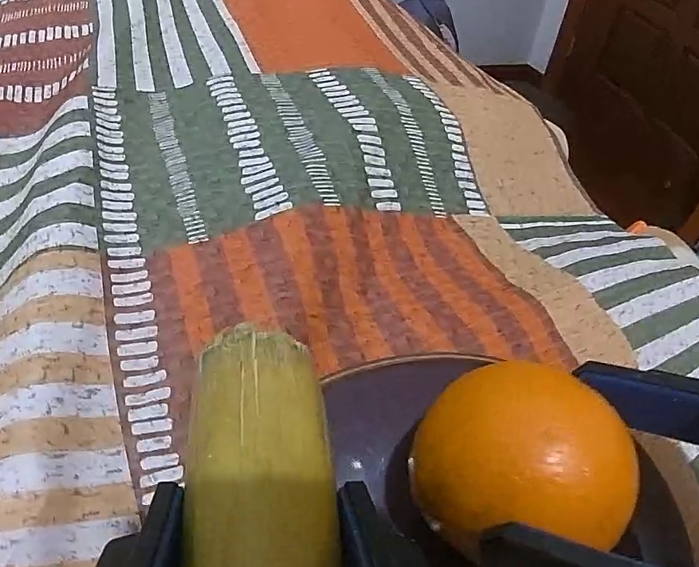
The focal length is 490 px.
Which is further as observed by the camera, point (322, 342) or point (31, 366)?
point (322, 342)

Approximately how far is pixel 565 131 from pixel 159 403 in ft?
6.43

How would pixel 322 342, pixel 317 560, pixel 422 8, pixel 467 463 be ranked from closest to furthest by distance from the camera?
pixel 317 560 → pixel 467 463 → pixel 322 342 → pixel 422 8

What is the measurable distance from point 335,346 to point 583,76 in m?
2.04

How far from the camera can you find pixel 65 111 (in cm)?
22.6

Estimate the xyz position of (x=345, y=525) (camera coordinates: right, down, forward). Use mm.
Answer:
(0, 51, 95)

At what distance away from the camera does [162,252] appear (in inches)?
7.87

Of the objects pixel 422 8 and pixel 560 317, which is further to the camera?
pixel 422 8

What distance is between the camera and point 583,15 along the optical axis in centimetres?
158.9

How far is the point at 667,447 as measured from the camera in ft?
0.58

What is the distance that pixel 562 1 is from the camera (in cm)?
162.9

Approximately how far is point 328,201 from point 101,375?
125mm

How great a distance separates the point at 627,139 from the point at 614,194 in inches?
12.99

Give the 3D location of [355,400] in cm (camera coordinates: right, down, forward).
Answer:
(0.2, 3.8, 15.6)

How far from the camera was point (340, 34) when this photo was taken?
340mm

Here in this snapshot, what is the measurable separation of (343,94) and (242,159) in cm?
8.4

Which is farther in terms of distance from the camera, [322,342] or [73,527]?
[322,342]

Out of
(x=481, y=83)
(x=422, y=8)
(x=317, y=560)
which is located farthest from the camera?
(x=422, y=8)

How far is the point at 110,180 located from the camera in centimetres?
21.2

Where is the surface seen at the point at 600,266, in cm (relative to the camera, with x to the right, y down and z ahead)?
(14.2, -1.5, 25.1)

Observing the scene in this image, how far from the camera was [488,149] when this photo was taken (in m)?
0.32

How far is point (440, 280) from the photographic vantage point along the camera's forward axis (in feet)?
0.76

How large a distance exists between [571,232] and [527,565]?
254 mm
